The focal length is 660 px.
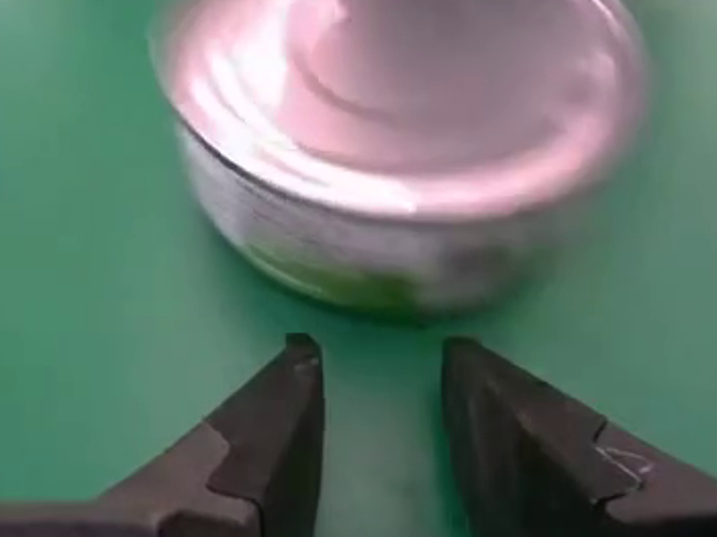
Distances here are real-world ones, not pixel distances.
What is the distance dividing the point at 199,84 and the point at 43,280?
0.169ft

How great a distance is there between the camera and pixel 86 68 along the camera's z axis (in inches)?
6.16

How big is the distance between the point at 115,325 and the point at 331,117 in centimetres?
5.5

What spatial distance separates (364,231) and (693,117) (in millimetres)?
104

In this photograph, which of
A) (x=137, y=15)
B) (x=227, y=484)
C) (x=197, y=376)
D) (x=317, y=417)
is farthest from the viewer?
(x=137, y=15)

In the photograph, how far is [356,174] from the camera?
97mm

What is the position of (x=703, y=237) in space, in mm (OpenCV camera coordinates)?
(70, -6, 138)

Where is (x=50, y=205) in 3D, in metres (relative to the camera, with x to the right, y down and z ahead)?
(-0.064, -0.013, 0.133)

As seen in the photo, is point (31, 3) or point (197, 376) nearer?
point (197, 376)

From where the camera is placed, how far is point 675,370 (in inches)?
4.77

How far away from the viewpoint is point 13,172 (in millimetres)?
138

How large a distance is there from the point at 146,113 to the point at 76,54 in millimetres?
29

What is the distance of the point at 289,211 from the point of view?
0.097 metres

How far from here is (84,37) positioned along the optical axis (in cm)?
16.3

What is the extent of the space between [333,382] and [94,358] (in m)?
0.043

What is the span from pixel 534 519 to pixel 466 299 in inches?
1.92

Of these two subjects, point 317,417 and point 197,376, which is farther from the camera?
point 197,376

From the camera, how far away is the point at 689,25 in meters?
0.179

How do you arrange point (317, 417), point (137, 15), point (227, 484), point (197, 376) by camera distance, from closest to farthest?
point (227, 484)
point (317, 417)
point (197, 376)
point (137, 15)

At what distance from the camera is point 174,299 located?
12.3cm

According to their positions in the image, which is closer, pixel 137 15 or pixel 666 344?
pixel 666 344

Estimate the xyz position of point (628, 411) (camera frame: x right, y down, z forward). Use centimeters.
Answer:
(4.6, 2.4, 11.6)

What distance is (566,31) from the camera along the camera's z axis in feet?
0.375
